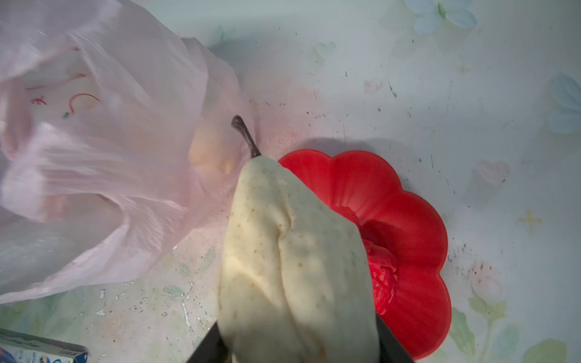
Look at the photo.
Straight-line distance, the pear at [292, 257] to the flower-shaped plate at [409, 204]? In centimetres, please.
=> 22cm
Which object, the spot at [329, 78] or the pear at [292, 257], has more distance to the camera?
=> the spot at [329, 78]
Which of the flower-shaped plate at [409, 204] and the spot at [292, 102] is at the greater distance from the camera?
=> the spot at [292, 102]
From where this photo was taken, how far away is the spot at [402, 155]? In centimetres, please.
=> 30cm
